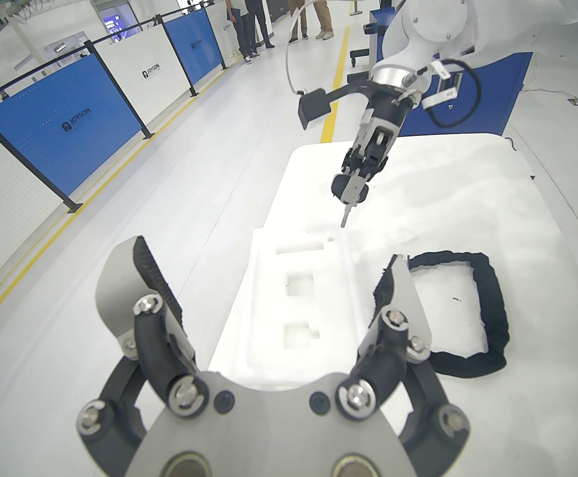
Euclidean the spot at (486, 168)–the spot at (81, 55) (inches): 145.4
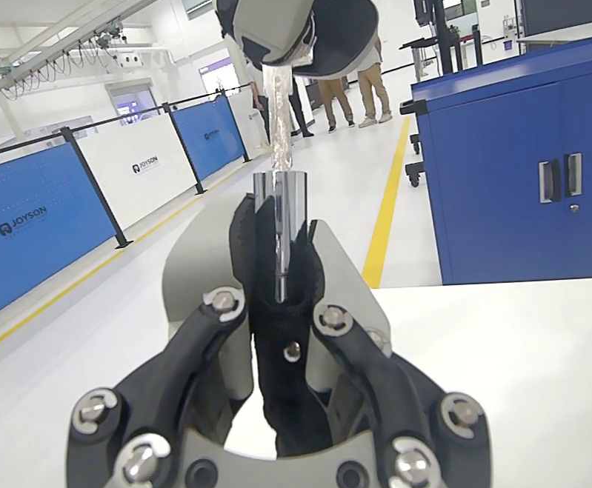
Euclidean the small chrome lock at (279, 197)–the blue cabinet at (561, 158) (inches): 40.3
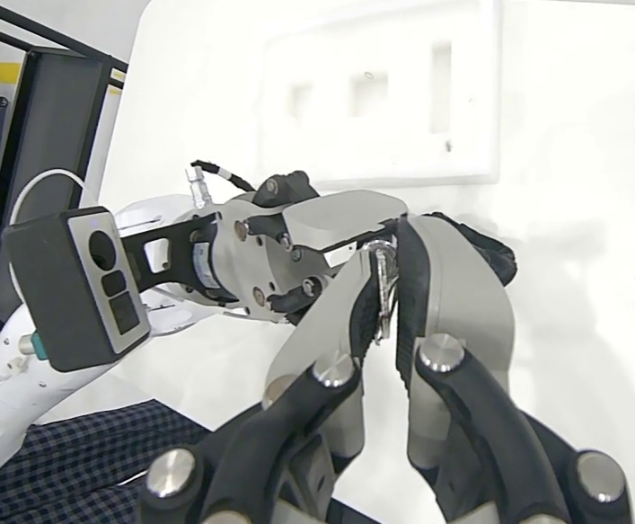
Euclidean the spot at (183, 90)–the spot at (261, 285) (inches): 20.1
